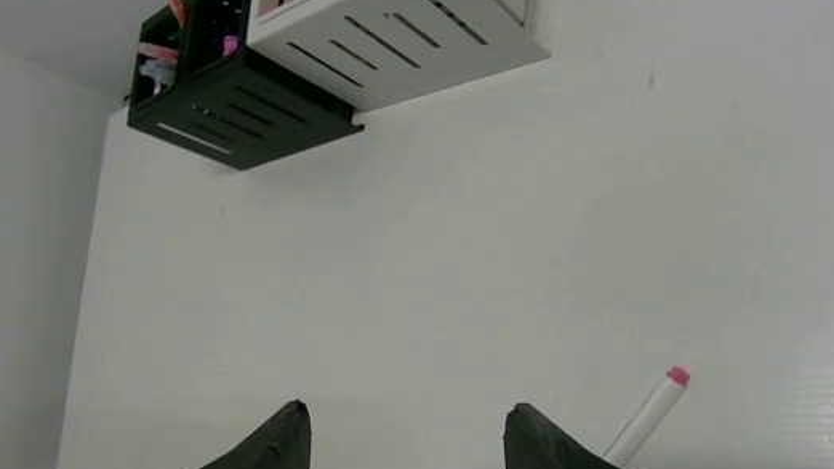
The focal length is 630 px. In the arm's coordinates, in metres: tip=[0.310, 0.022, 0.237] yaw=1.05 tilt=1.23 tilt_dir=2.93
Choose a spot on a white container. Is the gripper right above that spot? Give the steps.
White container: at (413, 18)
Where the gripper would land: (720, 452)
Error right in the picture ≈ -0.130 m
Error up in the picture ≈ 0.284 m
Picture right, in the arm's axes = (cos(yaw), sin(yaw)) = (cos(1.05), sin(1.05)) = (0.498, 0.867)
Picture up, in the arm's axes = (-sin(yaw), cos(yaw)) = (-0.867, 0.498)
Move = error right · picture right + error up · picture up = -0.130 · (0.498, 0.867) + 0.284 · (-0.867, 0.498) = (-0.311, 0.029) m
New position = tip + move = (0.310, 0.022) + (-0.311, 0.029) = (-0.001, 0.051) m
Distance to move = √((-0.311)² + 0.029²) = 0.312 m
Lined up (within 0.02 m)? 0.312 ≥ 0.02, so no
